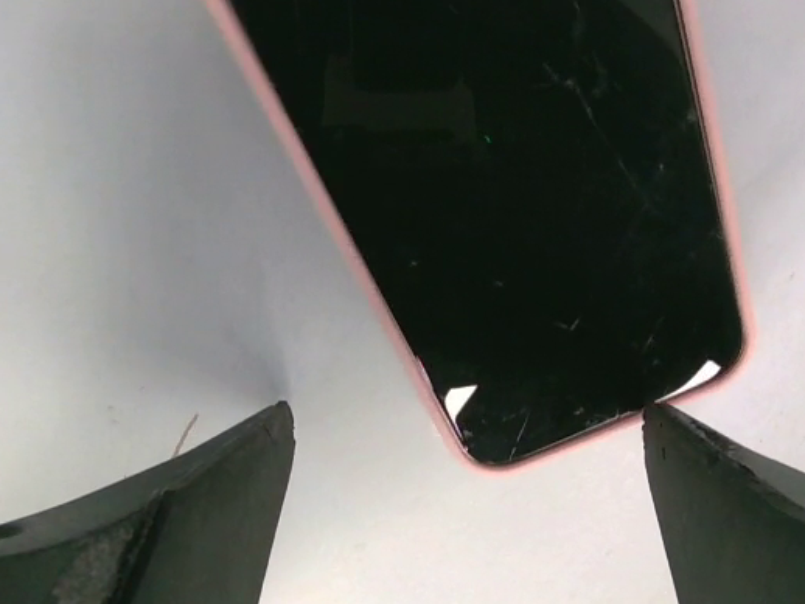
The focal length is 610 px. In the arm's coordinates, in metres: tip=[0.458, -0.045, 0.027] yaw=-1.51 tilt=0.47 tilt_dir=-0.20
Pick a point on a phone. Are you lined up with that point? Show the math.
Phone: pixel (501, 126)
Going straight down, the gripper lands at: (462, 405)
Error right in the image ≈ 0.008 m
Error up in the image ≈ 0.068 m
Image right, in the arm's axes = (cos(yaw), sin(yaw)) = (cos(-1.51), sin(-1.51)) = (0.061, -0.998)
Image up, in the arm's axes = (-sin(yaw), cos(yaw)) = (0.998, 0.061)
Move = error right * image right + error up * image up = 0.008 * (0.061, -0.998) + 0.068 * (0.998, 0.061) = (0.068, -0.004) m
Goal = tip + move = (0.458, -0.045) + (0.068, -0.004) = (0.526, -0.049) m
Length of the move = sqrt(0.068^2 + (-0.004)^2) = 0.068 m
Lined up (within 0.02 m)? 0.068 >= 0.02, so no
